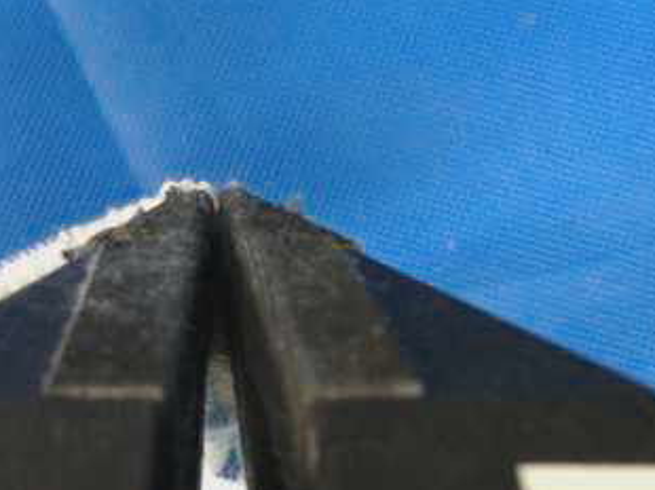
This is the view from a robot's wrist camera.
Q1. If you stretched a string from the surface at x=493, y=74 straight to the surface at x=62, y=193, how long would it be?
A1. Around 8.4 cm.

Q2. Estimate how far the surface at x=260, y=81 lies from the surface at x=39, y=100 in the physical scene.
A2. Roughly 4.2 cm in a straight line.

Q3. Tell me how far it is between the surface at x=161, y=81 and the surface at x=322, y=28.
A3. About 3.2 cm.

